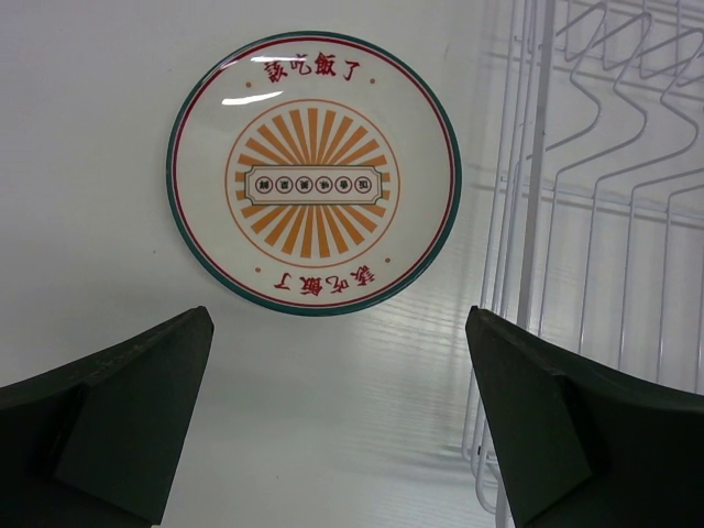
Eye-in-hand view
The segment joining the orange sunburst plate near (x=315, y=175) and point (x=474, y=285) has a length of 0.140 metres.
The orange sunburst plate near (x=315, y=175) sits 0.308 metres from the camera.
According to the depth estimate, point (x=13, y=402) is 0.071 metres from the camera.
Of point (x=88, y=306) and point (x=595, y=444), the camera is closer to point (x=595, y=444).
